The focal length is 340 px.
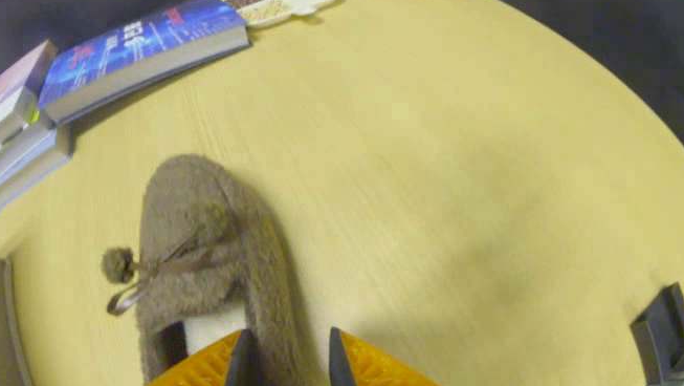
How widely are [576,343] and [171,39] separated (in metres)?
0.521

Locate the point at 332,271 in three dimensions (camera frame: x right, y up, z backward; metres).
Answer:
(-0.006, -0.060, -0.224)

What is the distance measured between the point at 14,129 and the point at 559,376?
57.7cm

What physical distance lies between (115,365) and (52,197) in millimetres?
226

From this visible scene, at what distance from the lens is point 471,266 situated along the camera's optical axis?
21.9 centimetres

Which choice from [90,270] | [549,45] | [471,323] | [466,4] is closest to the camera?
[471,323]

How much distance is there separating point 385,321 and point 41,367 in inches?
12.33

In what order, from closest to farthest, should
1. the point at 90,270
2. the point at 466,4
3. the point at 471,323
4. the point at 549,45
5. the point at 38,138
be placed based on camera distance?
the point at 471,323 < the point at 90,270 < the point at 38,138 < the point at 549,45 < the point at 466,4

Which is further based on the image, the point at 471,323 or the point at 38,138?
the point at 38,138

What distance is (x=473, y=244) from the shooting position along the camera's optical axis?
22.8 centimetres

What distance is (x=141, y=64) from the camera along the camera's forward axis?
316mm

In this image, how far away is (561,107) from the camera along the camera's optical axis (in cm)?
29.0

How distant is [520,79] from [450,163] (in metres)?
0.159

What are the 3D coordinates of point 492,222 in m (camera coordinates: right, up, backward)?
(0.112, -0.024, -0.235)

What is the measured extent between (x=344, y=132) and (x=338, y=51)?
0.133 metres

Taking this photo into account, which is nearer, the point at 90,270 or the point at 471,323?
the point at 471,323

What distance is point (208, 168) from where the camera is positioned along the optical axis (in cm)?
20.8

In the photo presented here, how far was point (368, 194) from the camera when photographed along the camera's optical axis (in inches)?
9.97

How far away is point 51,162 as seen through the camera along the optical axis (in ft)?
0.971

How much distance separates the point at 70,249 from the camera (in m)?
0.245

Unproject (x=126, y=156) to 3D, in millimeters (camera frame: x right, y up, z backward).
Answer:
(-214, 45, -295)

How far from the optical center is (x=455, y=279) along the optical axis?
216 mm
